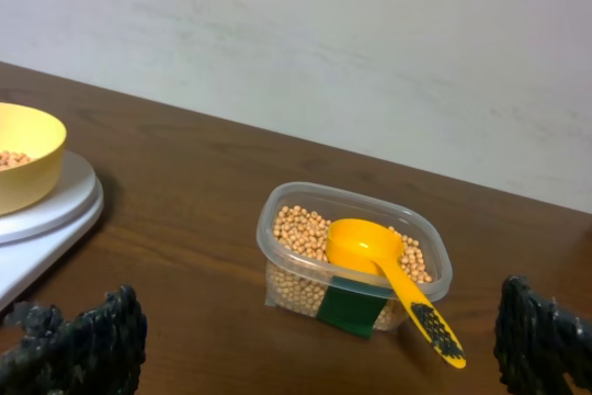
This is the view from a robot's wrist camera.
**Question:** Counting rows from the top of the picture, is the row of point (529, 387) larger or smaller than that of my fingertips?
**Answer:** The row number is larger for point (529, 387).

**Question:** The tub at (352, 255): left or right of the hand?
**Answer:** Should be right.

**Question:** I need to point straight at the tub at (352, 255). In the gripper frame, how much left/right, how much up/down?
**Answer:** The in-plane displacement from the gripper axis to the tub at (352, 255) amounts to 2.9 centimetres right and 8.6 centimetres down.

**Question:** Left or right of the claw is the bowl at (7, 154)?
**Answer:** Left, I think.

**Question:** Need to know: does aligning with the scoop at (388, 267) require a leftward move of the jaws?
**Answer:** No.

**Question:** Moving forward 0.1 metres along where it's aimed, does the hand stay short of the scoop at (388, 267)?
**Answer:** Yes.

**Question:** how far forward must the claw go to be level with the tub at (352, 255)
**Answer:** Something like 16.2 centimetres.

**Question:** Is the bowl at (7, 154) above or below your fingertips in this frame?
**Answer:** The bowl at (7, 154) appears above the fingertips in the frame.

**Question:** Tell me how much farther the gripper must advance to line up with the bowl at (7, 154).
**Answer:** 21.8 centimetres more.

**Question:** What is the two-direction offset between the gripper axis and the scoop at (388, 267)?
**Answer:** You'd move 5.4 centimetres right and 8.6 centimetres down.

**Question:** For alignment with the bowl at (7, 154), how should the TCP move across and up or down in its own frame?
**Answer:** It's 26.6 centimetres left and 2.3 centimetres down in the gripper's frame.

